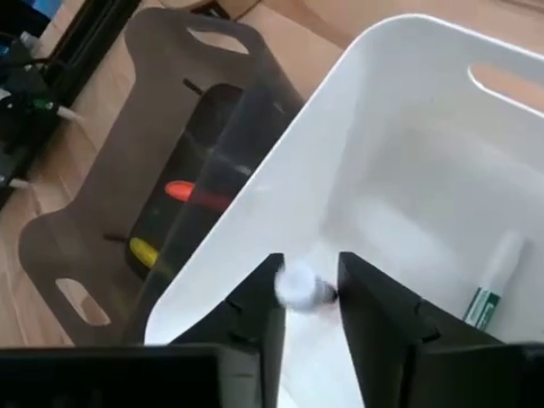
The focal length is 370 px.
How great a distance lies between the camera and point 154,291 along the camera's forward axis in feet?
0.60

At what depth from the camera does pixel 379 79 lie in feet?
0.55

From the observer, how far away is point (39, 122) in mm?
426

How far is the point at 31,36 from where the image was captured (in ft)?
1.71

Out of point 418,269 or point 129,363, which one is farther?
point 418,269

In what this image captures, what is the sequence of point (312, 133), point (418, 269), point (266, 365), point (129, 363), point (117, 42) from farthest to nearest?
point (117, 42) → point (418, 269) → point (312, 133) → point (266, 365) → point (129, 363)

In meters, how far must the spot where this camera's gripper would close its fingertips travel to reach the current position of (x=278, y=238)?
0.09

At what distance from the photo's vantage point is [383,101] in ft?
0.59

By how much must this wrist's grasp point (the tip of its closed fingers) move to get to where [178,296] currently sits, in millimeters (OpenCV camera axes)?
(-57, 25, 67)

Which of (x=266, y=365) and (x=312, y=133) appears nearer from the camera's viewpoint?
(x=266, y=365)

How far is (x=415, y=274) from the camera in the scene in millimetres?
191

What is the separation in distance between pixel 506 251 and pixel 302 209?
0.10m

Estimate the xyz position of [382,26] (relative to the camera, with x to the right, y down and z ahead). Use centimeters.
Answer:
(4.5, -7.3, 15.0)

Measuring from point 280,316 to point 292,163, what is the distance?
9.7 cm

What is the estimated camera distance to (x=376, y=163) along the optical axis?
0.690 feet

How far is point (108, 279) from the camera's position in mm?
278

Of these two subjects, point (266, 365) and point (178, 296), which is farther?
point (178, 296)

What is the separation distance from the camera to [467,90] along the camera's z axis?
154mm

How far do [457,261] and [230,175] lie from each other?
0.12 metres

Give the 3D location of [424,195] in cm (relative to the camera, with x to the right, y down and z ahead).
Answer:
(8.3, -0.5, 19.8)

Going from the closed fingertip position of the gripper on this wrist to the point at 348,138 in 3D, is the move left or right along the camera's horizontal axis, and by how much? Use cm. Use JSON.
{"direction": "right", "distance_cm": 2.6}

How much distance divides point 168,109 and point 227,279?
0.17 m

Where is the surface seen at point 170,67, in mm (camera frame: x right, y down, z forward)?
(-79, -106, 287)

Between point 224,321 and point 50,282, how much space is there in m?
0.23

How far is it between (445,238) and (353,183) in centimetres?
5.8

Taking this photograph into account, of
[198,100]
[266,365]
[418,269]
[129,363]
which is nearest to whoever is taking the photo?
[129,363]

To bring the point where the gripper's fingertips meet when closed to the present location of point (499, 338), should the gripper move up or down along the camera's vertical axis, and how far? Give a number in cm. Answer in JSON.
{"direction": "down", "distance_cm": 4.2}
